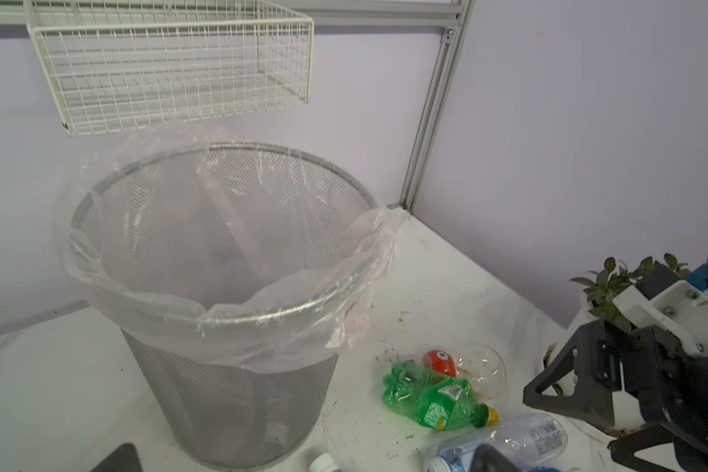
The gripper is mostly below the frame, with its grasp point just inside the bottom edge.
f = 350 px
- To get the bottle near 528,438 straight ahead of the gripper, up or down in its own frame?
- Down
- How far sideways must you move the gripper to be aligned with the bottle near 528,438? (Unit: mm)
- Right by 268 mm
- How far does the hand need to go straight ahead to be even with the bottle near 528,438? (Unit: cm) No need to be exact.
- Roughly 22 cm
